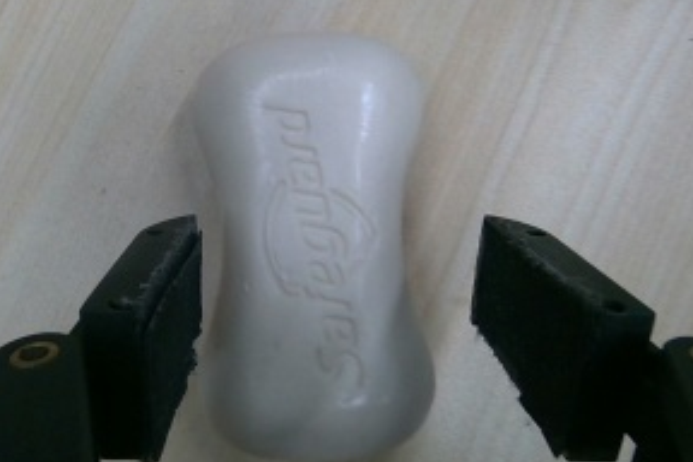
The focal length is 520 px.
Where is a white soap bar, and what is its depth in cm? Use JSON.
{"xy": [321, 246], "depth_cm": 10.7}
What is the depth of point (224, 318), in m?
0.112
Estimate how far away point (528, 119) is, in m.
0.137
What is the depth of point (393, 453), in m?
0.132
